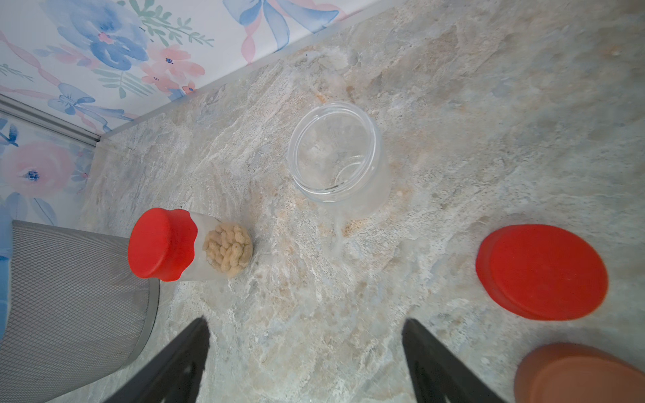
1. Would lining up on the loose red lid mean heading right? Return a boolean.
true
2. If the hand keeps moving straight where it points, how far until the fingertips are level with the loose red lid?
~6.7 cm
